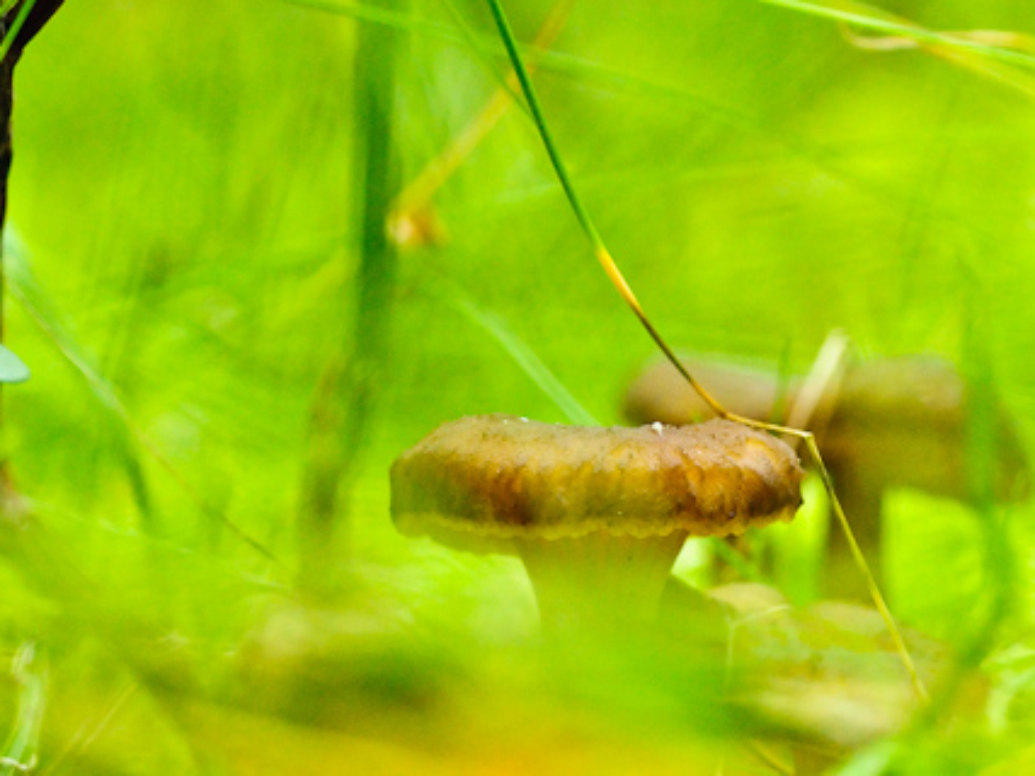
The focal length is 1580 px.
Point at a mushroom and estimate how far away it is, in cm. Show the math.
Position in the image: (590, 503)
Edge pixels: (396, 503), (798, 498)
Size in the image = √((798 - 396)² + (503 - 498)²) = 402 px
True size ≈ 4.7 cm
Distance = focal length × true size / size in the image = 1580 × 4.7 / 402 = 18.5 cm
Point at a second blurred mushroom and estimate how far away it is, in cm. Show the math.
Position in the image: (856, 435)
Edge pixels: (628, 391), (1026, 474)
Size in the image = √((1026 - 628)² + (474 - 391)²) = 407 px
True size ≈ 6.2 cm
Distance = focal length × true size / size in the image = 1580 × 6.2 / 407 = 24.1 cm
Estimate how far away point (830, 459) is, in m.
0.25
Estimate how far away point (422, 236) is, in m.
0.26
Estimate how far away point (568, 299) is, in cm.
31.3
